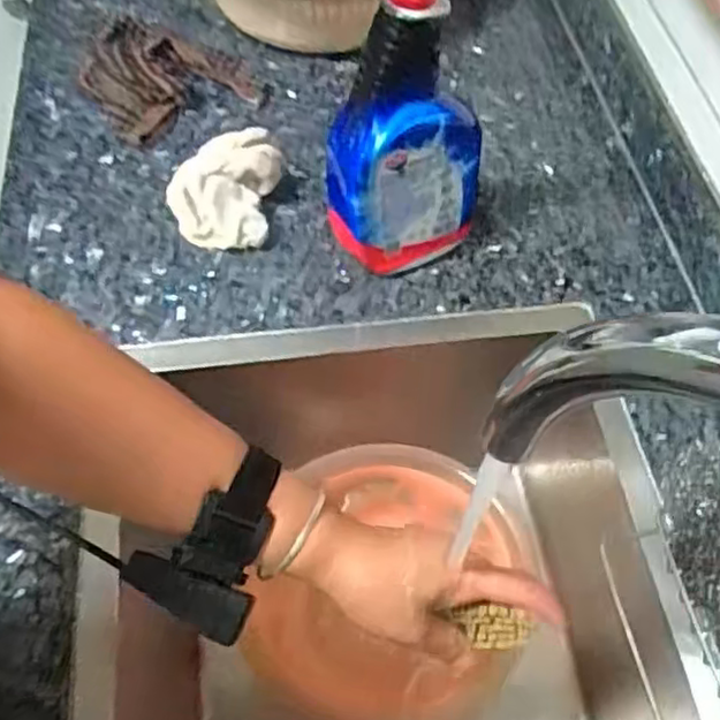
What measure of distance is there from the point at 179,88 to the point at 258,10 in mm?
143

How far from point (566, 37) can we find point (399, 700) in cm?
72.3

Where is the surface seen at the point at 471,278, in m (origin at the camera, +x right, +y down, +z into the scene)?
(0.102, -0.069, 0.676)

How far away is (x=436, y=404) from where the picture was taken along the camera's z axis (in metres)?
0.689

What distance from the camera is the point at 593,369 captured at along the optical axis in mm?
221

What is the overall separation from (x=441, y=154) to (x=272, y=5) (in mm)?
368

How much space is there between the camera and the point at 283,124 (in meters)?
0.806

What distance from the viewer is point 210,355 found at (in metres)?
0.638

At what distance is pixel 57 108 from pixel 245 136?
0.230 m

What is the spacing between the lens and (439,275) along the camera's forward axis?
2.243ft

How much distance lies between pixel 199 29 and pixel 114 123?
0.690ft

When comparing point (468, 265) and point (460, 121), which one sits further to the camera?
point (468, 265)

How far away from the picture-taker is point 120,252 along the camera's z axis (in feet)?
2.296

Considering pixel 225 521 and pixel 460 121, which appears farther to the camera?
pixel 460 121

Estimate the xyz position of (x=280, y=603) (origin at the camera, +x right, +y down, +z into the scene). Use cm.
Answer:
(-5.7, 18.3, 56.1)

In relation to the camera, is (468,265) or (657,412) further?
(468,265)

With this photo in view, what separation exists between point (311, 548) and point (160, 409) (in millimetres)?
104

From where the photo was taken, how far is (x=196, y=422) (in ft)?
1.299

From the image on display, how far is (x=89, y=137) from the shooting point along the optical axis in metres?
0.806

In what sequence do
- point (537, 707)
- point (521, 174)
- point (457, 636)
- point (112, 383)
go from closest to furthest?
point (112, 383), point (457, 636), point (537, 707), point (521, 174)

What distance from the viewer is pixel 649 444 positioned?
56.7 centimetres

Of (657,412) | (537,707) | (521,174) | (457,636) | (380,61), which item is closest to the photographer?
(457,636)

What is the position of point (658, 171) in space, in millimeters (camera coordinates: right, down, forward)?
(284, -175, 713)
